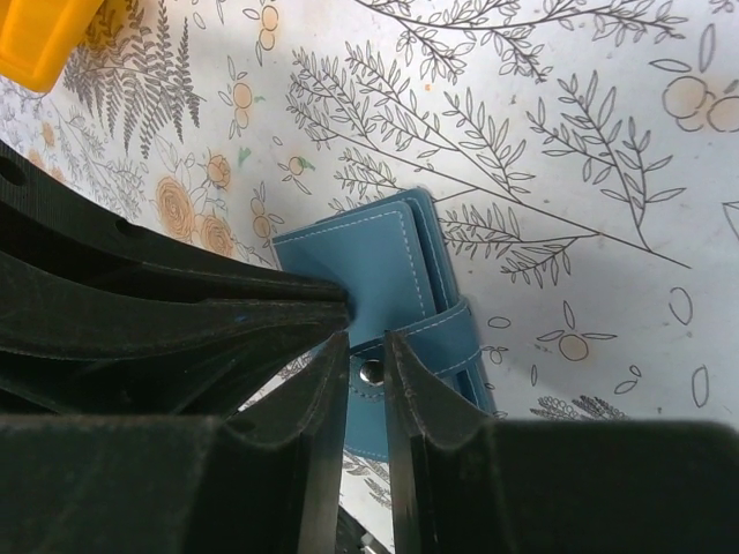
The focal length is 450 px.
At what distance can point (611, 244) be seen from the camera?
0.427 feet

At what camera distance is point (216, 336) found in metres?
0.132

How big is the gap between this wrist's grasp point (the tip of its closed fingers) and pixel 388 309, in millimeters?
23

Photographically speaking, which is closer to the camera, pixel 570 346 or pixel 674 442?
pixel 674 442

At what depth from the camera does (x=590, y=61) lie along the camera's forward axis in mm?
119

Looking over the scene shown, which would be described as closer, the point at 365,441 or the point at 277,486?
the point at 277,486

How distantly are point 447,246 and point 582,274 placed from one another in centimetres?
4.7

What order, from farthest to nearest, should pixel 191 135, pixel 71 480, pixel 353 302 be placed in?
pixel 191 135, pixel 353 302, pixel 71 480

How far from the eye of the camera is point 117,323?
0.363 ft

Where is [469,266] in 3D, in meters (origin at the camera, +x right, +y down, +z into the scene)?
(0.035, -0.006, 0.161)

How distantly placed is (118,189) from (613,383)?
0.315m

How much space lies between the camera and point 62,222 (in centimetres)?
11.4

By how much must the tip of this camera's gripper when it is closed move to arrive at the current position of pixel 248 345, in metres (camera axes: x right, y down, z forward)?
(-0.039, 0.001, 0.001)

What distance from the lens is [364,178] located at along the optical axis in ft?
0.582

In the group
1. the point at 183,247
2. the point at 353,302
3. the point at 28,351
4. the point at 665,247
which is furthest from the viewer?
the point at 353,302

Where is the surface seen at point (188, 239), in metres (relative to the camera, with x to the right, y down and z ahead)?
(-0.109, -0.025, 0.273)

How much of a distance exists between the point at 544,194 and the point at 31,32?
0.265 metres

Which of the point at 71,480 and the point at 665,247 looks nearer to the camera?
the point at 71,480

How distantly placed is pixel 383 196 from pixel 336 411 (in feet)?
0.291

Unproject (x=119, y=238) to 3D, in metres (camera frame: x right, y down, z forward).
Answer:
(-0.072, -0.012, 0.128)

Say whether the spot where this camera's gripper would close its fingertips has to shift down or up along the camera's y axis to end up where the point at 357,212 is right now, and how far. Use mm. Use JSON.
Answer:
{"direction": "up", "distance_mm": 45}

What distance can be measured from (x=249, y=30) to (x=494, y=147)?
0.120 meters

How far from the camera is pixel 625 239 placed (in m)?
0.128

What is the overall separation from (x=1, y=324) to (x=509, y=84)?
0.456ft

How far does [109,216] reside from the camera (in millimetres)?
129

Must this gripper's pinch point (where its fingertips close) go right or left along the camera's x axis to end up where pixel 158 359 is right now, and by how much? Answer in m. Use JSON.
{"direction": "left", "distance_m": 0.062}

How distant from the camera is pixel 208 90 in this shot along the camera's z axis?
0.218 m
